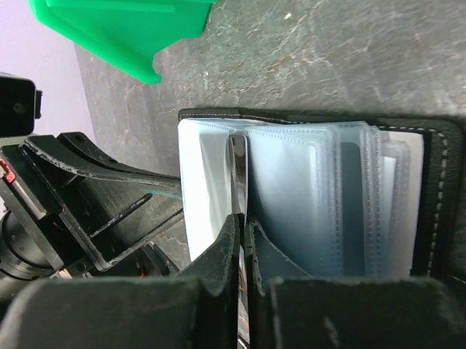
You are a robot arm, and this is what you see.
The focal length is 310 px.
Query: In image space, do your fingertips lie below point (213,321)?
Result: no
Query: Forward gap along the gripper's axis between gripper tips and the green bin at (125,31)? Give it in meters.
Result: 0.061
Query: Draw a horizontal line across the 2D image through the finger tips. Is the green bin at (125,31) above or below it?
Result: above
